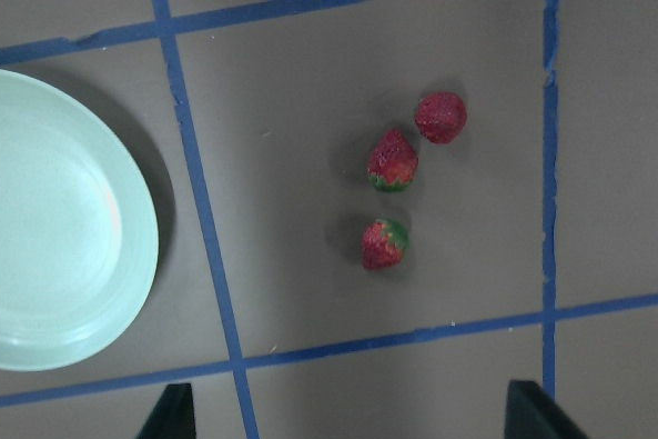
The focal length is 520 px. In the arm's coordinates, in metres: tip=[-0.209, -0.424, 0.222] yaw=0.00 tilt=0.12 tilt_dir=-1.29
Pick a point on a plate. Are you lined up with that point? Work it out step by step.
Plate: at (52, 225)
Where the gripper would land: (324, 225)
Error right in the picture ≈ -0.183 m
Error up in the picture ≈ 0.008 m
Picture right, in the arm's axes = (cos(yaw), sin(yaw)) = (cos(0.00), sin(0.00)) = (1.000, 0.000)
Picture up, in the arm's axes = (-sin(yaw), cos(yaw)) = (0.000, 1.000)
Move = error right × picture right + error up × picture up = -0.183 × (1.000, 0.000) + 0.008 × (0.000, 1.000) = (-0.183, 0.008) m
Goal = tip + move = (-0.209, -0.424) + (-0.183, 0.008) = (-0.392, -0.416) m
Length of the move = √((-0.183)² + 0.008²) = 0.183 m
Lined up (within 0.02 m)? 0.183 ≥ 0.02, so no
